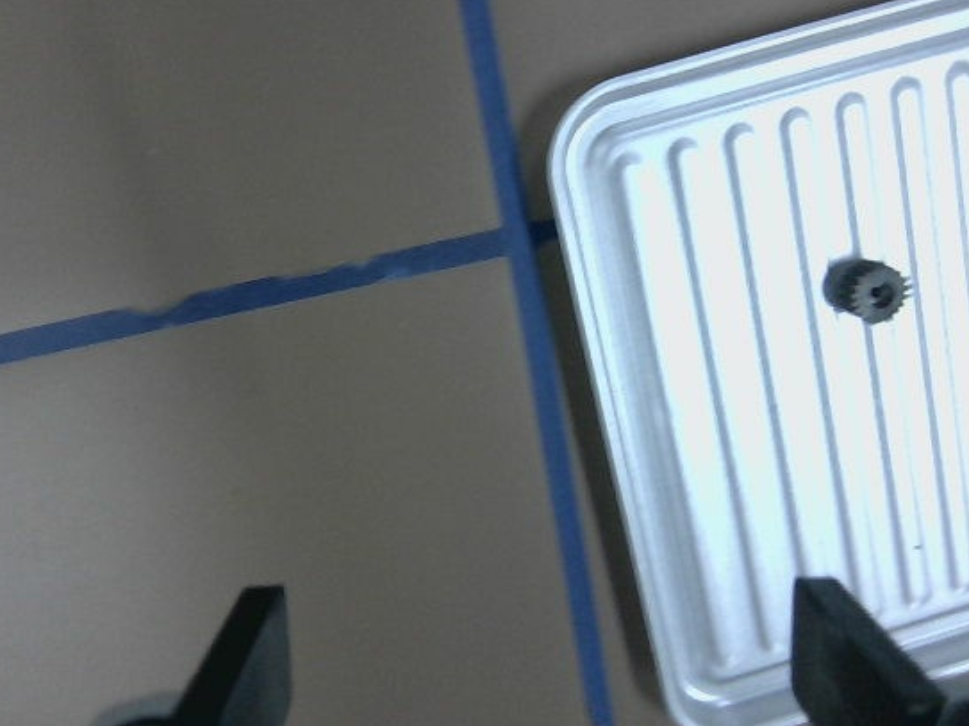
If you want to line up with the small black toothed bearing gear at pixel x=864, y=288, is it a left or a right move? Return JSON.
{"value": "right"}
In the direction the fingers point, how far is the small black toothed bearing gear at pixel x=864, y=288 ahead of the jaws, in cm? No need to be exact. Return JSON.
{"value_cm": 14}
